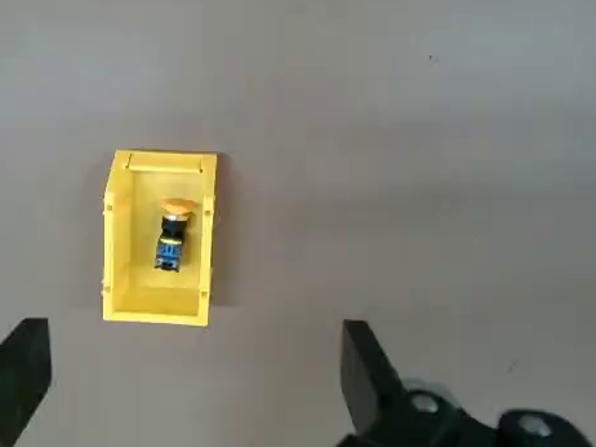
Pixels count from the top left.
[request] Is the orange cap at <178, 207> left or right of the gripper, and by how much, in cm?
[reply] Left: 5.2 cm.
[request] How far should the end effector advance along its axis to be level with the orange cap at <178, 207>, in cm?
[reply] 41.4 cm.
